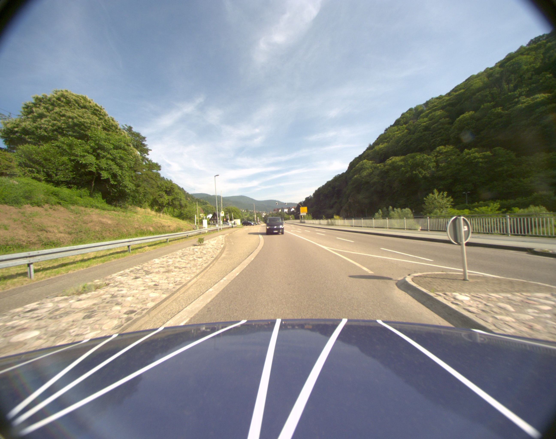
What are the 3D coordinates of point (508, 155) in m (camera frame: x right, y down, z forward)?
(84.79, -24.36, 72.06)

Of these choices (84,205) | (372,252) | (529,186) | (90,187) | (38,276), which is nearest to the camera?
(38,276)

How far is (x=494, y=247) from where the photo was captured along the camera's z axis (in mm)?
8743

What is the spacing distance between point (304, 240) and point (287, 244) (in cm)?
212

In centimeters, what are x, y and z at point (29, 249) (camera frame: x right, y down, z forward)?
(-1763, 195, 1379)

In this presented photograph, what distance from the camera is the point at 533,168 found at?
214 ft

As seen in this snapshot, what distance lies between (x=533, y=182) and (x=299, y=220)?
247 ft

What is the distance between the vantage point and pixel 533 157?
68.0m

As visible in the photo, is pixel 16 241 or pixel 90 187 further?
pixel 90 187

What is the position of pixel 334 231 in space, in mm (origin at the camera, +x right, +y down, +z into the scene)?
(6877, 1246, 24166)

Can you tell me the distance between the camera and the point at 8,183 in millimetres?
17513

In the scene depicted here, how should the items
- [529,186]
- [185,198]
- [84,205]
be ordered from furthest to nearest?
[529,186] > [185,198] > [84,205]

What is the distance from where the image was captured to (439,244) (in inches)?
440

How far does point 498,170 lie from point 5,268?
11158 cm

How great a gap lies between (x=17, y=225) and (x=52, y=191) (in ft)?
23.9

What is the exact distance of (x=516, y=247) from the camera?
330 inches

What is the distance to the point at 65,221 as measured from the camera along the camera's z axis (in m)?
17.9

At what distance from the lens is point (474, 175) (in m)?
78.5

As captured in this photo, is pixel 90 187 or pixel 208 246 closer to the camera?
pixel 208 246

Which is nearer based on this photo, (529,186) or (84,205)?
(84,205)

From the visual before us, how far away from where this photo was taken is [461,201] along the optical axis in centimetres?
7958

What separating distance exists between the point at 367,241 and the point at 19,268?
1530 cm

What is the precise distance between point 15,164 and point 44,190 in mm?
3092
